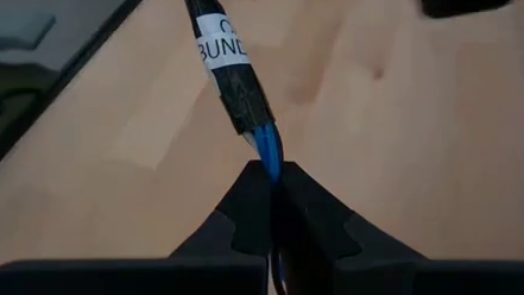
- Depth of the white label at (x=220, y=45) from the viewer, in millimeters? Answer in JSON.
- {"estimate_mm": 106}
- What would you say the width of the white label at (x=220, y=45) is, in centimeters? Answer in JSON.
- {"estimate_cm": 1.2}
